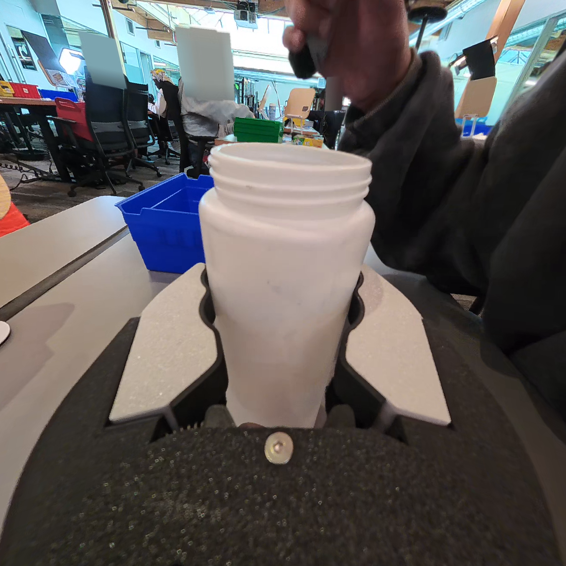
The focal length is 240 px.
Of the white bottle @ (286, 260) and the grey table @ (76, 275), the lower depth value goes to the white bottle.
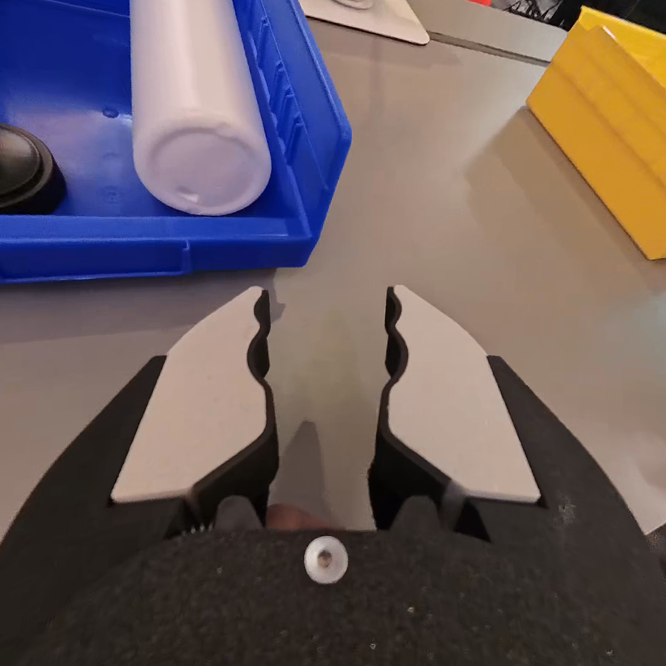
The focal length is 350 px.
Of the blue bin @ (94, 246) and the white bottle @ (189, 79), the lower depth value goes to the blue bin.
